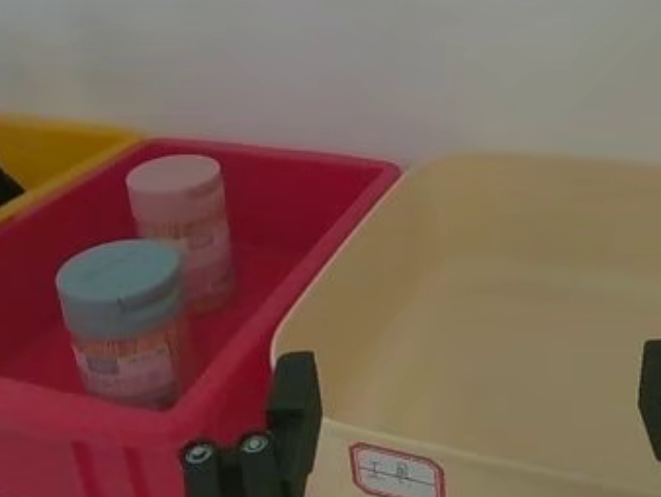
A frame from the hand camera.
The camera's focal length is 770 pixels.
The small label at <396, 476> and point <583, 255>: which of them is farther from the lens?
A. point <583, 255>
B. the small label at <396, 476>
A
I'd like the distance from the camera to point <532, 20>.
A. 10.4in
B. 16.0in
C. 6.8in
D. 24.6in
B
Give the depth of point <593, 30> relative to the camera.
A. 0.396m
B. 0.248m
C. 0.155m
A
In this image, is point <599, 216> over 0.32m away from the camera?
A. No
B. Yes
B
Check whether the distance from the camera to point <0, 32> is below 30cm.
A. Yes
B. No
B
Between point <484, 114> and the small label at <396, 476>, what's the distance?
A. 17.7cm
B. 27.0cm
B
